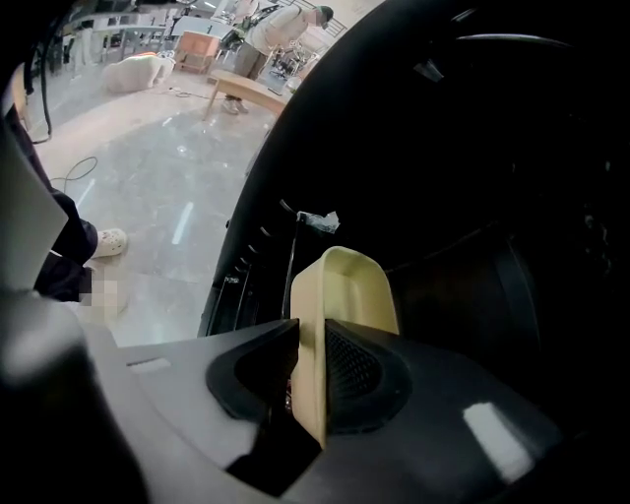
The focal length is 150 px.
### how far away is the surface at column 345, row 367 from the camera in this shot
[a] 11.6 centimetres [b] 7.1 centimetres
b

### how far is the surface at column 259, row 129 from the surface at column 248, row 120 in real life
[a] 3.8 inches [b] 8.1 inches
b

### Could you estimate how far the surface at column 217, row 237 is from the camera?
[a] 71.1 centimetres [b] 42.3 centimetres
a

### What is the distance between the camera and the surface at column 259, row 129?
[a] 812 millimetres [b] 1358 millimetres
b

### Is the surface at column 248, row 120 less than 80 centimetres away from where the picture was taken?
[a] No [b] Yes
a

